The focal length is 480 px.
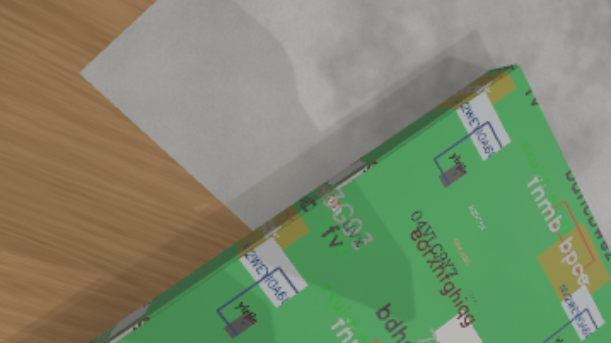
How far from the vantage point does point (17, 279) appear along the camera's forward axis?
0.570 feet

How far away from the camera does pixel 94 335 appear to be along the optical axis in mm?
178

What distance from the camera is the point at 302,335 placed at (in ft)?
0.545

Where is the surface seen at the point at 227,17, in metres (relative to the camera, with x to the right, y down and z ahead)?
(-0.025, -0.052, 0.175)

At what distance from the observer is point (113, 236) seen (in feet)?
0.579

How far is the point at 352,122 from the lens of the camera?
0.183m

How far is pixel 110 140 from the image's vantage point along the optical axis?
0.570 feet

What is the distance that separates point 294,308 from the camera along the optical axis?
165mm

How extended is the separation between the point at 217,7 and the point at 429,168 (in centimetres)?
9.1

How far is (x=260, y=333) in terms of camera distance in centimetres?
16.4

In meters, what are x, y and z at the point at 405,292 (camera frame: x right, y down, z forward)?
(0.037, 0.044, 0.170)
